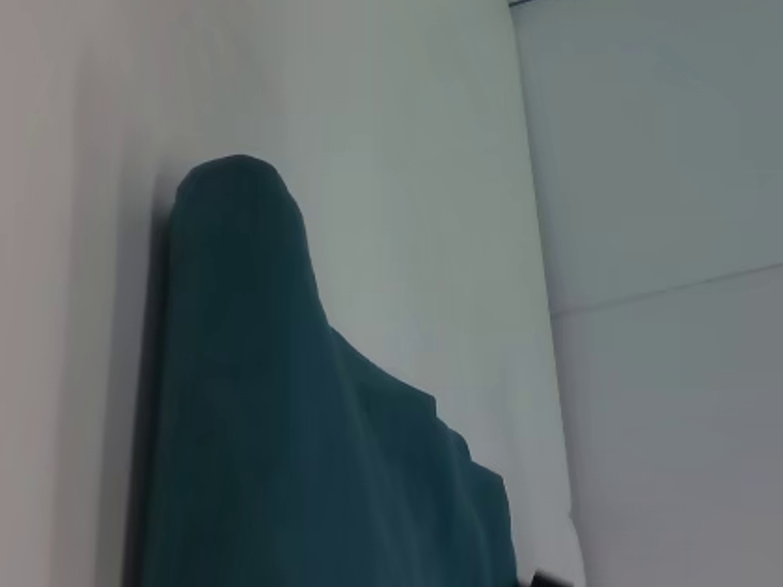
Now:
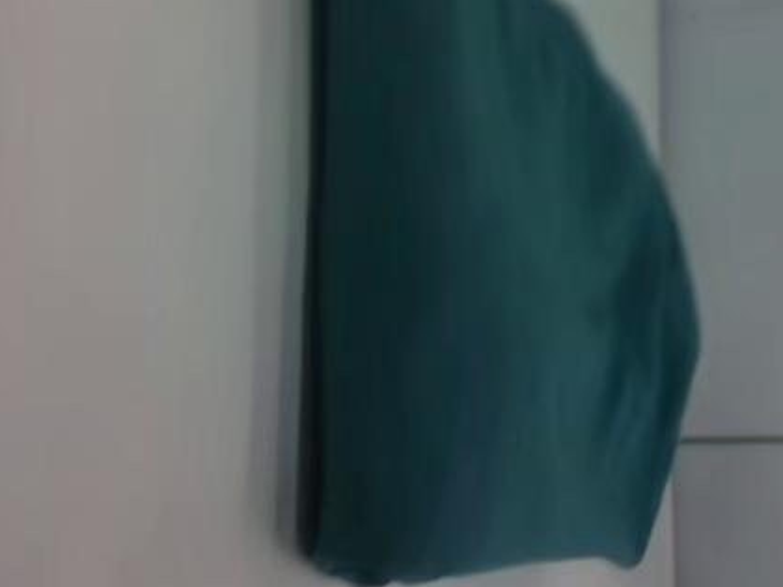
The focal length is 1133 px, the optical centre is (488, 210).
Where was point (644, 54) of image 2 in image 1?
[542, 363]
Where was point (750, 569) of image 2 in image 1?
out of view
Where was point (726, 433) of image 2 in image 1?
out of view
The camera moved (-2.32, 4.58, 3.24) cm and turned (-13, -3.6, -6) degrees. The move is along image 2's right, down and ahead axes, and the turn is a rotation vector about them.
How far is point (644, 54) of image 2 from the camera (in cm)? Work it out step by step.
Same point in image 1: (542, 363)
Lens distortion: small
Without the rotation = (542, 363) rotated by (13, 3.6, 6) degrees = (611, 114)
Disparity in y = 114 - 54 = 60 px
Pixels from centre = 114 - 210 = -96 px
Depth = (focal length * move down - pixels from centre * move ahead) / disparity = (1133 * 4.58 - (-96) * 3.24) / 60 = (5189.14 - (-311.04)) / 60 = 5500.18 / 60 = 91.7 cm
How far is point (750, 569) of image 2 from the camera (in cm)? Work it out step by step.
Same point in image 1: out of view, so can't triangulate
Estimated depth ≈ 80.7 cm
